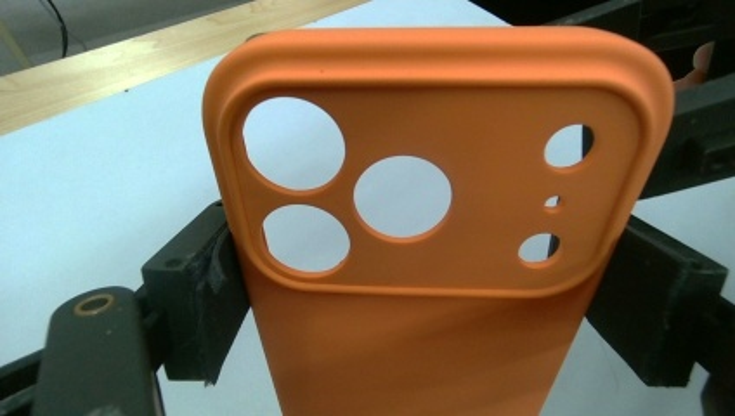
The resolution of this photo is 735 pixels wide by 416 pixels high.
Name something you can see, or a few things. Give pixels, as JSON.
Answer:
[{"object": "orange phone case", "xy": [434, 226]}]

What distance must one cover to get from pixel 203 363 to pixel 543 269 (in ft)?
0.208

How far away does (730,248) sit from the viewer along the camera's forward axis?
11.39 inches

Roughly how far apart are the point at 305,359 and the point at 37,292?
0.697ft

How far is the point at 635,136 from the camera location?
2.06 inches

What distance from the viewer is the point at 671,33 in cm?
12.9

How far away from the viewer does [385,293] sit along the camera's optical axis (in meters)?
0.069

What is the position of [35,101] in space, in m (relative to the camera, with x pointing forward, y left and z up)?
(0.318, 0.282, 0.091)

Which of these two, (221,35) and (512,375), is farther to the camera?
(221,35)

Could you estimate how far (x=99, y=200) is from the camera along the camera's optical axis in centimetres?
24.7

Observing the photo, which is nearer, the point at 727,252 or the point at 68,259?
the point at 68,259

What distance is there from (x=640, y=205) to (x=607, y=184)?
1.020 feet

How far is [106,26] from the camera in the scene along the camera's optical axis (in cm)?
147.7

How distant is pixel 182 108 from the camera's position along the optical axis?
305mm

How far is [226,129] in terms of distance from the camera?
0.059 m

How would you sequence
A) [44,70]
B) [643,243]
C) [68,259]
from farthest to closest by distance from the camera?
1. [44,70]
2. [68,259]
3. [643,243]

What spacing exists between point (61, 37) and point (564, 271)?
184.6 centimetres

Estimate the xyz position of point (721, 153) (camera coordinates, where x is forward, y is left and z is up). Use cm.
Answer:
(8.2, -7.8, 1.2)
